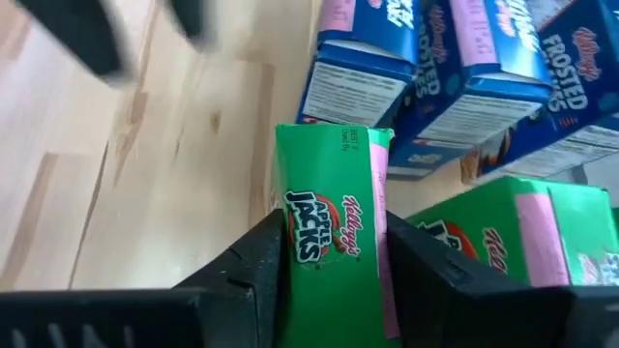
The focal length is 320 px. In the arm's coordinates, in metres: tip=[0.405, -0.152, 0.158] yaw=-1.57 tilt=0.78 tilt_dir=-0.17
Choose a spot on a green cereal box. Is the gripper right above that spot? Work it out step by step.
Green cereal box: at (334, 227)
Where the gripper would land: (338, 225)
Gap right in the image: about -0.007 m
Gap up in the image: about -0.006 m
Image right, in the arm's axes = (cos(yaw), sin(yaw)) = (cos(-1.57), sin(-1.57)) = (0.001, -1.000)
Image up, in the arm's axes = (-sin(yaw), cos(yaw)) = (1.000, 0.001)
Move = gap right * image right + gap up * image up = -0.007 * (0.001, -1.000) + (-0.006) * (1.000, 0.001) = (-0.006, 0.007) m
Target = tip + move = (0.405, -0.152) + (-0.006, 0.007) = (0.399, -0.145) m
Distance to move = sqrt((-0.006)^2 + 0.007^2) = 0.009 m
Lined up (within 0.02 m)? 0.009 < 0.02, so yes
